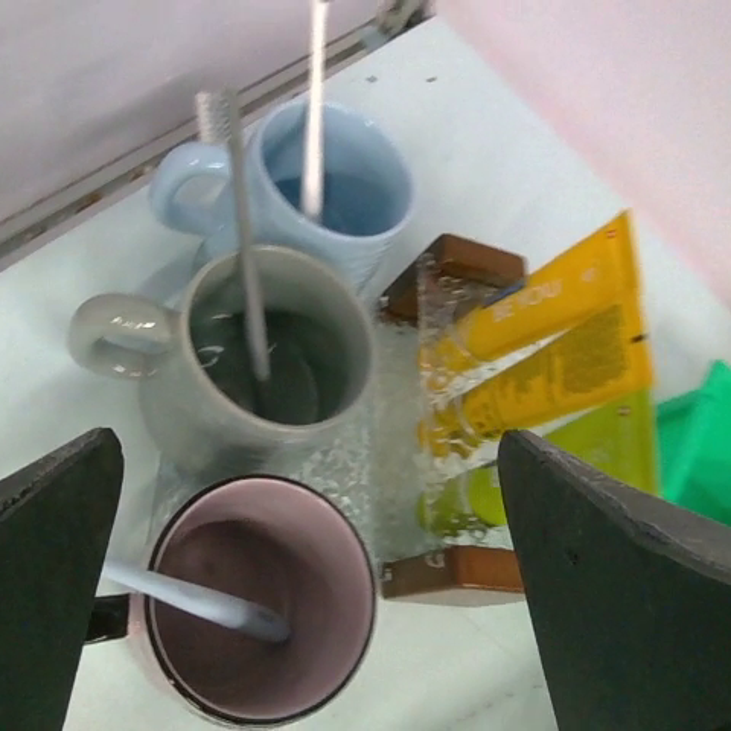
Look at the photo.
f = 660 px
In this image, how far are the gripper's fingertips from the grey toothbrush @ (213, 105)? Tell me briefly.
Around 16.7 centimeters, I'd say.
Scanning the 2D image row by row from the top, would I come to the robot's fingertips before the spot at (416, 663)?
Yes.
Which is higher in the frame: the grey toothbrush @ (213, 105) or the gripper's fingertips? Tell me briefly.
In the frame, the grey toothbrush @ (213, 105) appears higher than the gripper's fingertips.
